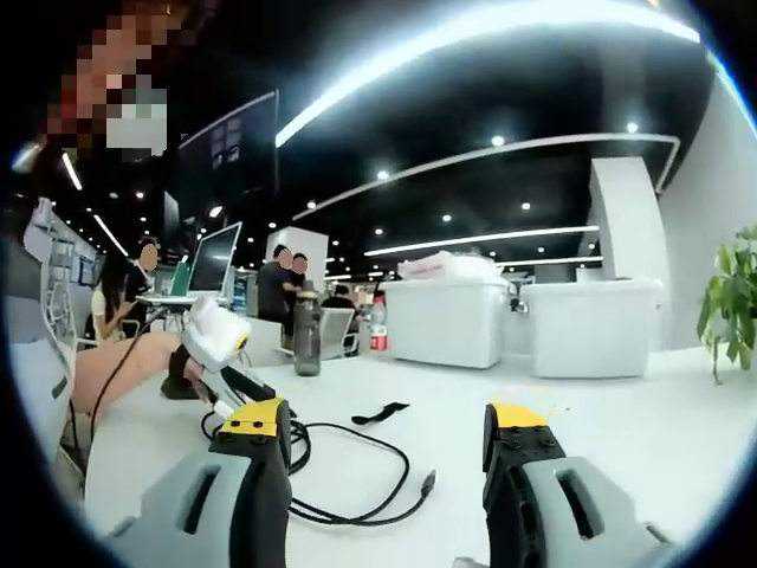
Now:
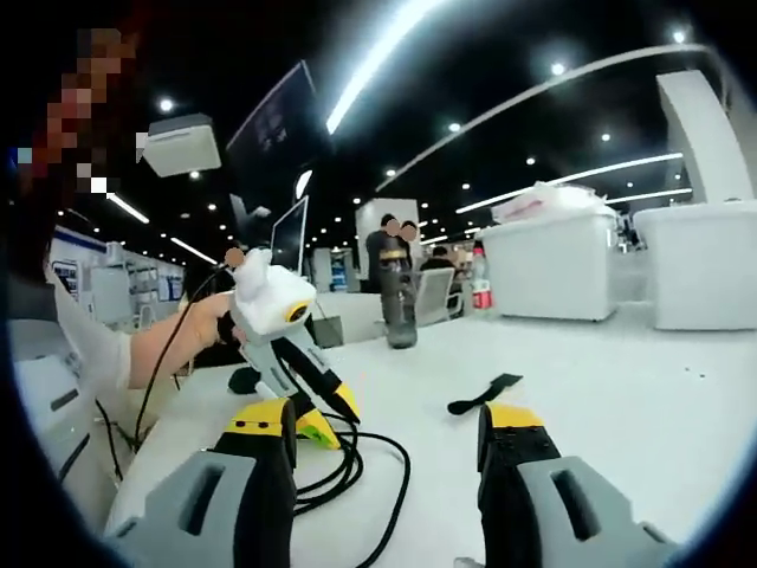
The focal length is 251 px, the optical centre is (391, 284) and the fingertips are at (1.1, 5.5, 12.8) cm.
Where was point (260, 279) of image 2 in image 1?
[216, 319]
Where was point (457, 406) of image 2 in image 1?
[358, 419]
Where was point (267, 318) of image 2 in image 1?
[224, 350]
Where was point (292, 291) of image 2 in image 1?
[237, 326]
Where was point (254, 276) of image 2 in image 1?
[212, 317]
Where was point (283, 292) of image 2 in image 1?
[231, 328]
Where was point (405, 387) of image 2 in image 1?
[314, 406]
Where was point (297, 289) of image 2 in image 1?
[240, 324]
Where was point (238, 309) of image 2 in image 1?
[195, 343]
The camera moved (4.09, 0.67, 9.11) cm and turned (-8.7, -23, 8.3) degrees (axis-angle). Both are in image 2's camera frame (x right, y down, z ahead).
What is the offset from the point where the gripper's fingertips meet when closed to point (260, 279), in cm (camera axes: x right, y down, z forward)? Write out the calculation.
Match in image 1: (216, 319)
Lens distortion: too large to triangulate
Depth by eye ≈ 20.7 cm
Right of the camera ≈ -12.0 cm
Down from the camera ≈ -0.4 cm
From the fingertips = (right, down, depth) - fingertips = (-12.0, -0.4, 20.7) - (1.1, 5.5, 12.8) = (-13.1, -5.9, 7.9) cm
Would the fingertips close on that exact spot? no
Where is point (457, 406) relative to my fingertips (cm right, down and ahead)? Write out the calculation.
Match in image 1: (358, 419)
Lens distortion: too large to triangulate
Depth by eye ≈ 24.3 cm
Right of the camera ≈ 7.1 cm
Down from the camera ≈ 13.3 cm
From the fingertips = (right, down, depth) - fingertips = (7.1, 13.3, 24.3) - (1.1, 5.5, 12.8) = (6.0, 7.8, 11.5) cm
Would the fingertips close on that exact spot? no
